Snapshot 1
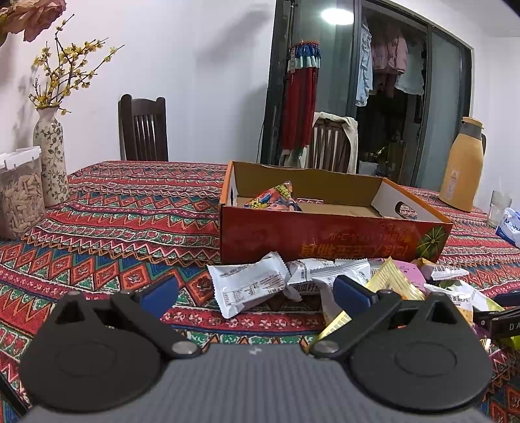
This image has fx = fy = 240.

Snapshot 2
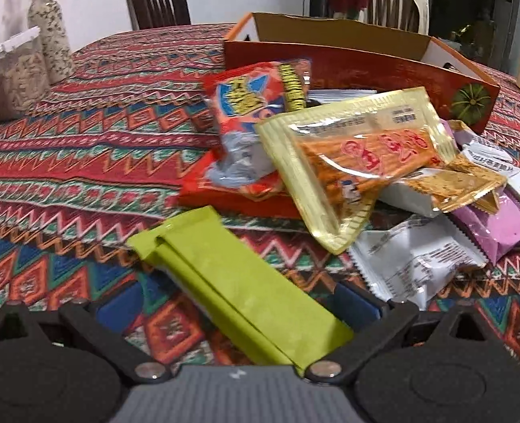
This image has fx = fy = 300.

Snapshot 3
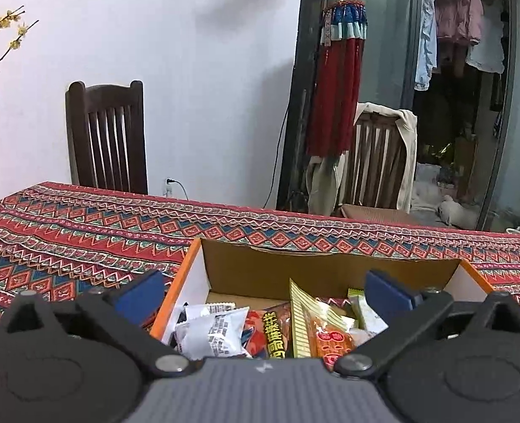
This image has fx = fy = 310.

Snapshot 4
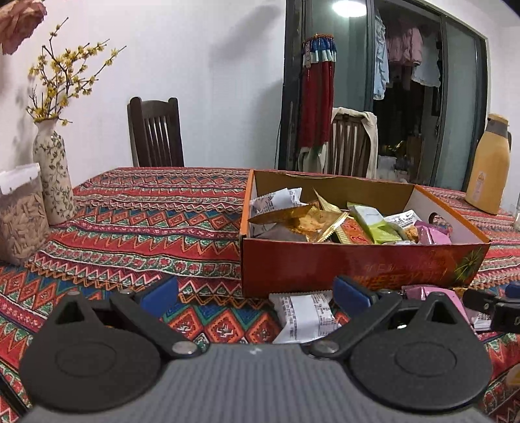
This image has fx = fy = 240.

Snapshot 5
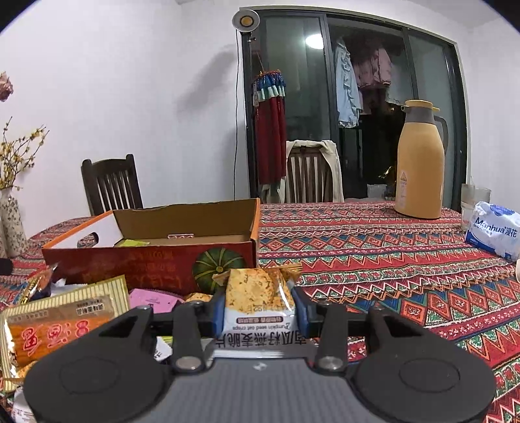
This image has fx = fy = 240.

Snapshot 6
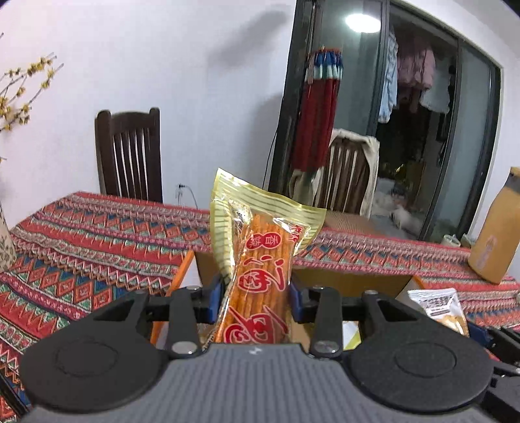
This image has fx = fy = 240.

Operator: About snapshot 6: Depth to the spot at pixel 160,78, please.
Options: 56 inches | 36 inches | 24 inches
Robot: 36 inches
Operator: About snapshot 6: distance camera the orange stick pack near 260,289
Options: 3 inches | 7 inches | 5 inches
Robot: 5 inches
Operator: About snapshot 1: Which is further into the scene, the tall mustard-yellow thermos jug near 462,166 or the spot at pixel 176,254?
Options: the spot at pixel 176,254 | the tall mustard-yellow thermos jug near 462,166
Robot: the tall mustard-yellow thermos jug near 462,166
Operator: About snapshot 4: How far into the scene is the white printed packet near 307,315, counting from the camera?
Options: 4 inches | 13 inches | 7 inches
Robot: 7 inches
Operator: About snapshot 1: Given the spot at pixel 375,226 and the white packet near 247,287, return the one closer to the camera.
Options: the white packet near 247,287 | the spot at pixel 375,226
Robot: the white packet near 247,287
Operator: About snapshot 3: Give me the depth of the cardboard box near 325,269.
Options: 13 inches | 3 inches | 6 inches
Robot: 13 inches
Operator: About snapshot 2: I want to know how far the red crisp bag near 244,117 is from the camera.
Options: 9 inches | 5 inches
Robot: 9 inches
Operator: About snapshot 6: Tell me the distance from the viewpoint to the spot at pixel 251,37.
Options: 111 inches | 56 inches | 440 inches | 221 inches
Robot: 56 inches
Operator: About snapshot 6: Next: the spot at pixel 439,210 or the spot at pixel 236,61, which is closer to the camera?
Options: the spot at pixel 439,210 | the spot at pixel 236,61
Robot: the spot at pixel 236,61
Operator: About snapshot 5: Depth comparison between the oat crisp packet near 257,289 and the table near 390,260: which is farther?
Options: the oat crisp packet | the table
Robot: the table
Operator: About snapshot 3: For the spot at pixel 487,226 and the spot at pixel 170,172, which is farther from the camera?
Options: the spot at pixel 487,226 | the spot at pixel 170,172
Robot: the spot at pixel 487,226
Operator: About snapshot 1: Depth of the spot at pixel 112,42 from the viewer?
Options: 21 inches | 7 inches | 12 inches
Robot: 21 inches
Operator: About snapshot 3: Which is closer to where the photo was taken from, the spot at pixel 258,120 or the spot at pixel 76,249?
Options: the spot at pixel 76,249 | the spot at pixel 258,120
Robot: the spot at pixel 76,249
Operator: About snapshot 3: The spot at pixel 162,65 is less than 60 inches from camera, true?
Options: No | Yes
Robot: Yes
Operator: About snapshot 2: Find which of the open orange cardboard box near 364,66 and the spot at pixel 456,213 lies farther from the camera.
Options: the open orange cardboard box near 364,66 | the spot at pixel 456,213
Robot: the open orange cardboard box near 364,66
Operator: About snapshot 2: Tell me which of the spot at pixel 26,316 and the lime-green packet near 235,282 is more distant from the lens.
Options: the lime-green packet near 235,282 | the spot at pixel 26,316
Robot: the lime-green packet near 235,282
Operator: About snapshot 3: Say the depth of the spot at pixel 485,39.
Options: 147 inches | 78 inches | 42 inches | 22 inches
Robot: 78 inches
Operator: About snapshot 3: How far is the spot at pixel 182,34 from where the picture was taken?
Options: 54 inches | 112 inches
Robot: 54 inches
